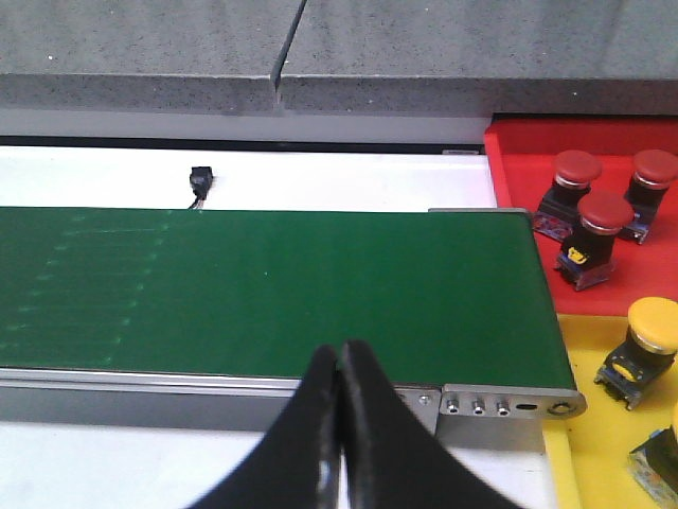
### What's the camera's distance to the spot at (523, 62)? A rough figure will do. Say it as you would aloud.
fifty-one centimetres

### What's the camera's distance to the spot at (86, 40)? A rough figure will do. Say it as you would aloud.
fifty-nine centimetres

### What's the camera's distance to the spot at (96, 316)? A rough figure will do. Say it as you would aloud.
thirty-five centimetres

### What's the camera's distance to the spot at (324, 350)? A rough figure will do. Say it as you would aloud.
eleven centimetres

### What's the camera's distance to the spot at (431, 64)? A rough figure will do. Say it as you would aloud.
fifty-two centimetres

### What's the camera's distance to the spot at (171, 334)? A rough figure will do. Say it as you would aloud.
thirty-four centimetres

